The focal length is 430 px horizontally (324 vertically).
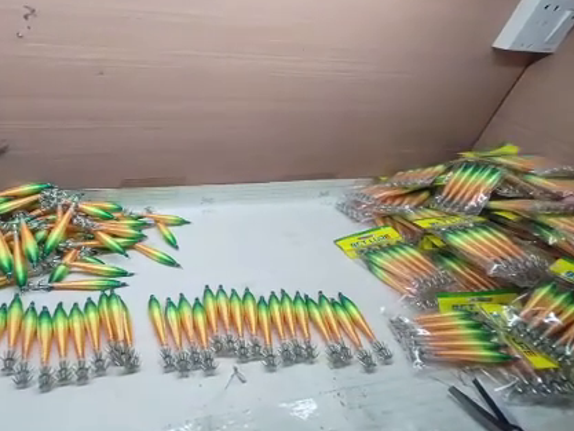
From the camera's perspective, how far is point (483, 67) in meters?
0.650

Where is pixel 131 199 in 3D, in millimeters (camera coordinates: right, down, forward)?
(-220, -29, 583)

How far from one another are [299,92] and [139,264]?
13.89 inches

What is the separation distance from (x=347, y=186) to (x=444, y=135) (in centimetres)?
19.5

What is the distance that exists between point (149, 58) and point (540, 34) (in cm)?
51.5

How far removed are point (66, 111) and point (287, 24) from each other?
284mm

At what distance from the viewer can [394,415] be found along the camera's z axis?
1.445 feet

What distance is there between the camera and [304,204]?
0.721 meters

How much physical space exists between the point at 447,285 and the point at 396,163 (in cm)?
29.3

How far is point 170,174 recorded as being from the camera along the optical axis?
1.865 ft

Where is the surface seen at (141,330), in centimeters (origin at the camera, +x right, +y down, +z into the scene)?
(-14.8, 15.2, 43.9)

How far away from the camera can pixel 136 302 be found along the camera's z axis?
1.535ft

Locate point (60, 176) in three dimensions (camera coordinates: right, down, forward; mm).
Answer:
(-292, -64, 515)

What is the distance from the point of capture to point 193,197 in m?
0.631

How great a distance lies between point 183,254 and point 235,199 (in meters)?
0.183

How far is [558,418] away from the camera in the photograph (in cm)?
49.3

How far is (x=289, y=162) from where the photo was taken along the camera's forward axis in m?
0.656

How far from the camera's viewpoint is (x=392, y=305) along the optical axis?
1.816ft
